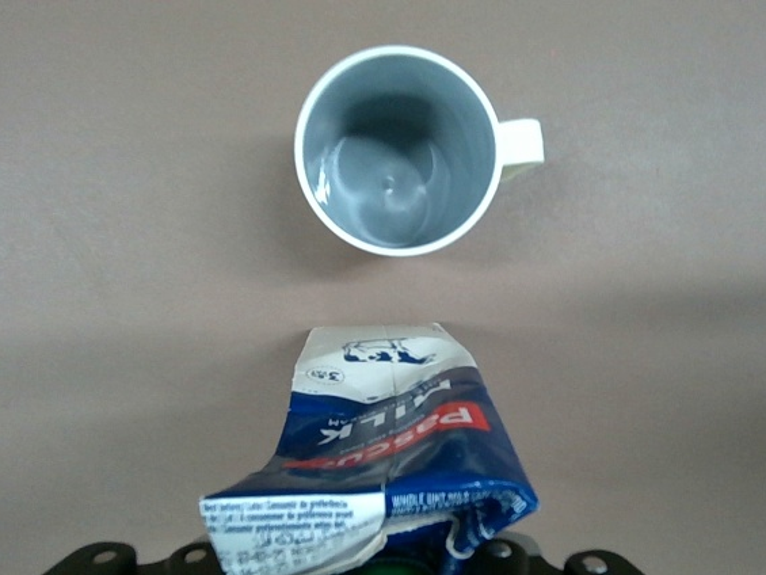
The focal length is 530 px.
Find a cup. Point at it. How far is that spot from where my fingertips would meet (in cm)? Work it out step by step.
Where the fingertips would meet: at (382, 530), depth: about 16.4 cm
Cup: at (403, 148), depth: about 28.7 cm
Forward = object depth - fingertip depth = 28.7 - 16.4 = 12.3 cm
Right of the fingertips: about 0.4 cm
Down from the fingertips: about -16.2 cm
Straight-line distance = sqrt(forward^2 + right^2 + down^2) = sqrt(12.3^2 + 0.4^2 + (-16.2)^2) = 20.3 cm
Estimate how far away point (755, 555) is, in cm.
34.8
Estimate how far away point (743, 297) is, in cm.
32.5
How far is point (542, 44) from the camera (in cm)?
29.4
